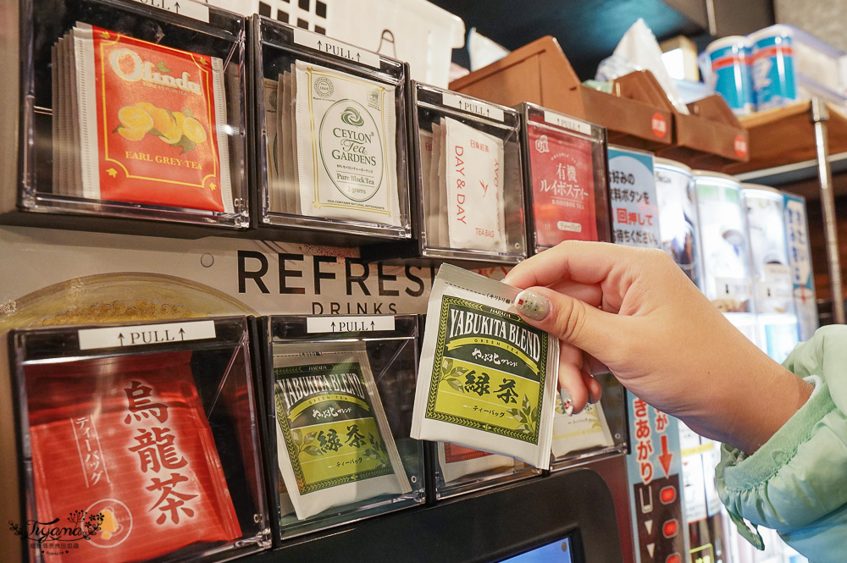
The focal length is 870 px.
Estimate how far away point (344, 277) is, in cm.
48.9
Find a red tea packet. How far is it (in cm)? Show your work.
Position in the image: (150, 124)
Edges: (84, 24), (209, 210)
Size in the image = √((209 - 84)² + (210 - 24)²) = 224 px
Physical size ≈ 9.1 cm
Distance from the camera = focal length × physical size / size in the image = 870 × 9.1 / 224 = 35.3 cm
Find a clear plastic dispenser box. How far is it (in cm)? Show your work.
Position in the image: (328, 139)
Edges: (301, 29), (355, 244)
Size in the image = √((355 - 301)² + (244 - 29)²) = 222 px
Physical size ≈ 10.3 cm
Distance from the camera = focal length × physical size / size in the image = 870 × 10.3 / 222 = 40.4 cm
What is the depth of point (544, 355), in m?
0.39
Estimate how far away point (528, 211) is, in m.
0.49
